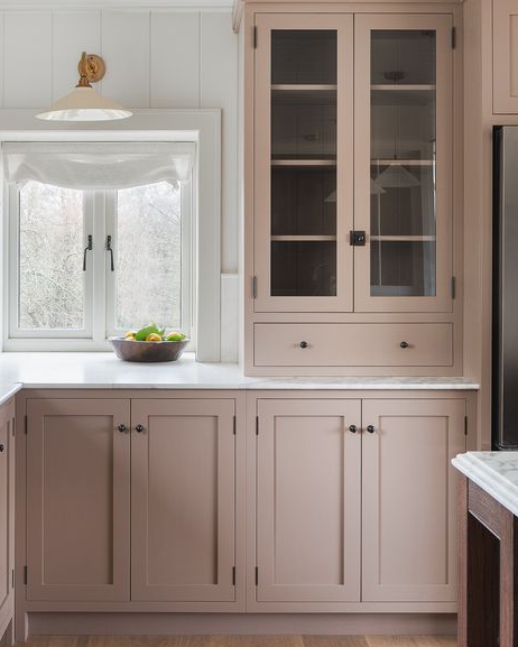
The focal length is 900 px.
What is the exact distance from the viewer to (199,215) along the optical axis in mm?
3686

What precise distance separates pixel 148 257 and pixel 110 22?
983mm

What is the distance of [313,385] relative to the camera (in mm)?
3105

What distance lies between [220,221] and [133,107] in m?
0.59

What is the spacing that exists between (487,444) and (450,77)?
1315 millimetres

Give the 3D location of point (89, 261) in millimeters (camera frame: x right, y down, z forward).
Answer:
(-751, -272, 3962)

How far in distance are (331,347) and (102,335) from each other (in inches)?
45.9

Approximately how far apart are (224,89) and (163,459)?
156 centimetres

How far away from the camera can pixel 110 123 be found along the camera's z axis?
12.2 ft

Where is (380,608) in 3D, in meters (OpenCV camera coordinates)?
(0.43, 1.01, 3.19)

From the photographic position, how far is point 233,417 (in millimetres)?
3136

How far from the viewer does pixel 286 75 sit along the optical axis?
3.28m

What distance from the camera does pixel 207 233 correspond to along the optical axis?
369cm

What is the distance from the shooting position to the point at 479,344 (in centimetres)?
313

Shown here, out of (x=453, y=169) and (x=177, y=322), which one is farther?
(x=177, y=322)

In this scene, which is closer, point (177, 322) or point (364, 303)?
point (364, 303)

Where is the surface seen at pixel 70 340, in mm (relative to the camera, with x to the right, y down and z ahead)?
(-838, 75, 3960)

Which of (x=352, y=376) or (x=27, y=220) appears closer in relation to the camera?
(x=352, y=376)

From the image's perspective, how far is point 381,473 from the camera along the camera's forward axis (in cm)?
317

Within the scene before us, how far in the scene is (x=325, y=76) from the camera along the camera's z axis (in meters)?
3.28

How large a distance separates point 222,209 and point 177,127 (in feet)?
1.23
